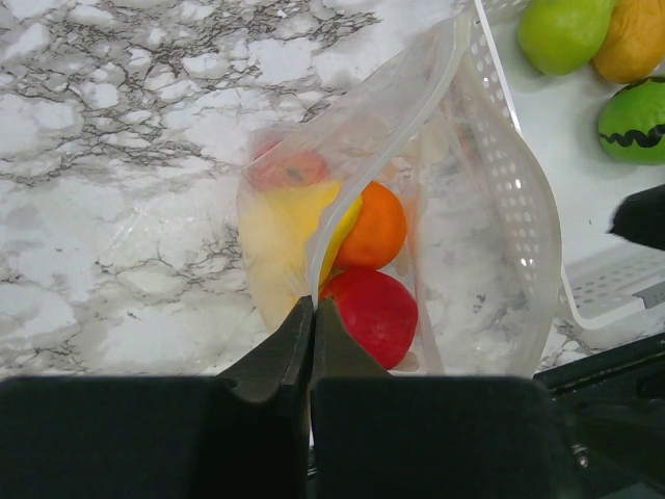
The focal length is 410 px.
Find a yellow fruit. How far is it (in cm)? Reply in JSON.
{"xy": [631, 52], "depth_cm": 35.9}
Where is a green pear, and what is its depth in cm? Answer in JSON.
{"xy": [562, 33], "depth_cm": 33.8}
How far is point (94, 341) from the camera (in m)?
0.360
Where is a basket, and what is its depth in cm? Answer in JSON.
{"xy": [613, 278], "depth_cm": 39.0}
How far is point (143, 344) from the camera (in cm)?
36.6
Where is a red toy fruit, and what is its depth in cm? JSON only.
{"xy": [377, 307], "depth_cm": 26.1}
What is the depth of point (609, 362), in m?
0.431
